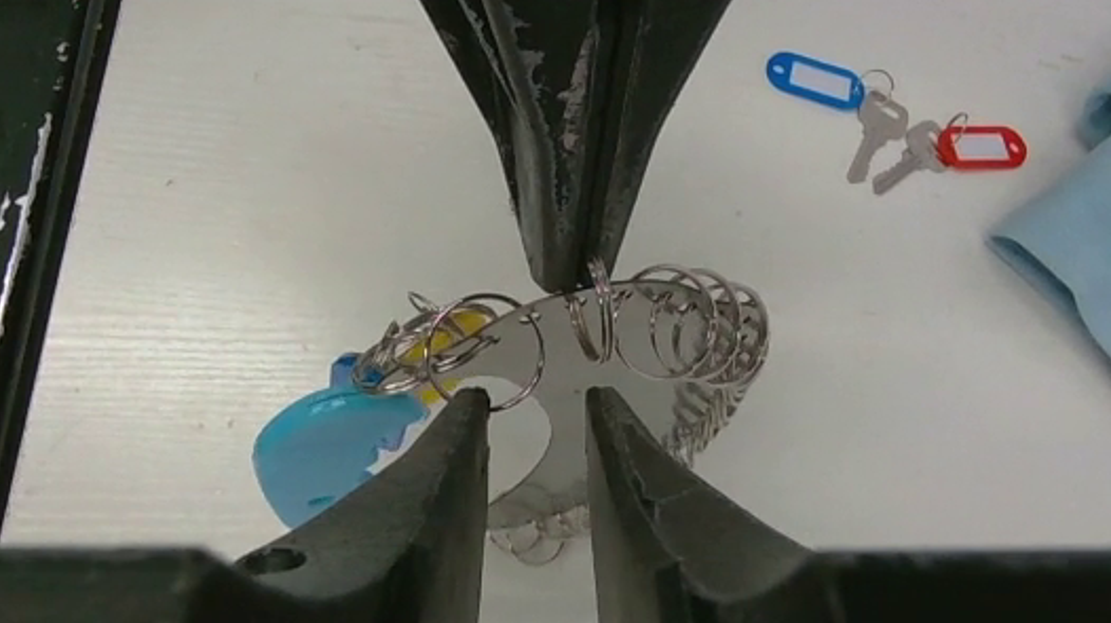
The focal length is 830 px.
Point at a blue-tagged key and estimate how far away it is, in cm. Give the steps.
Position in the image: (799, 74)
Edge pixels: (767, 65), (862, 95)
Size in pixels = sqrt((862 - 767)^2 + (95 - 65)^2) = 100 px
Real size ≈ 4.8 cm
Distance = focal length * real size / size in pixels = 830 * 4.8 / 100 = 39.8 cm
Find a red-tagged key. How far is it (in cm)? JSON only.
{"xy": [968, 146], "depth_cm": 38.8}
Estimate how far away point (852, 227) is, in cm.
36.4
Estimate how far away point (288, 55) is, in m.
0.347
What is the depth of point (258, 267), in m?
0.315
